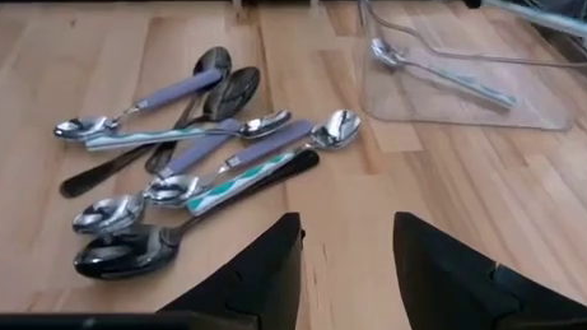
From the camera's point of view, is the spoon at pixel [438, 70] or point [59, 293] farther away?
(A) the spoon at pixel [438, 70]
(B) point [59, 293]
(A)
When you look at this picture and think about how far things are from the camera, which would you say is nearer, point [73, 10] or point [212, 152]?
(A) point [73, 10]
(B) point [212, 152]
(B)
Report the point-to-point distance between the spoon at pixel [438, 70] and point [497, 10].
(A) 12.6 inches
(B) 21.4 inches
(A)
How far is point [560, 45] from where the picture was taken?
(A) 37.9 inches
(B) 20.6 inches
(B)
Which is nearer to us in this shot, point [497, 10] or point [285, 138]?
(A) point [285, 138]
(B) point [497, 10]
(A)
Depth estimate for point [91, 142], please.
(A) 30.8 inches
(B) 14.1 inches
(B)
